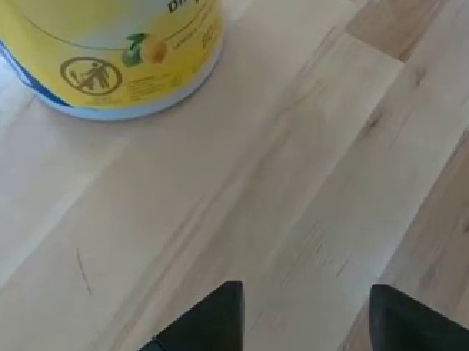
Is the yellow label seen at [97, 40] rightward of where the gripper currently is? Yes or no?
no
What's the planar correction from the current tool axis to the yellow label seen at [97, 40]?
left 0.076 m, then up 0.063 m
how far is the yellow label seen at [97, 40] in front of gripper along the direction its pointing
0.091 m
